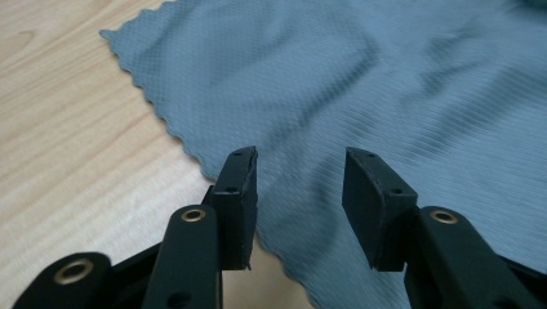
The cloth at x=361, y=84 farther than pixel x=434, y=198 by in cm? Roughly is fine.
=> Roughly 3 cm.
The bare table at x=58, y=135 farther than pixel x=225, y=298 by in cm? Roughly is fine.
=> Roughly 3 cm.
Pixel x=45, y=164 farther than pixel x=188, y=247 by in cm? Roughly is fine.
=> Roughly 7 cm.
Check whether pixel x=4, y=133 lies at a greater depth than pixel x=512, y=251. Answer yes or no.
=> Yes.
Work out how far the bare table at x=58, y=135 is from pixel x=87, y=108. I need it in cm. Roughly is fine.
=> Roughly 2 cm.
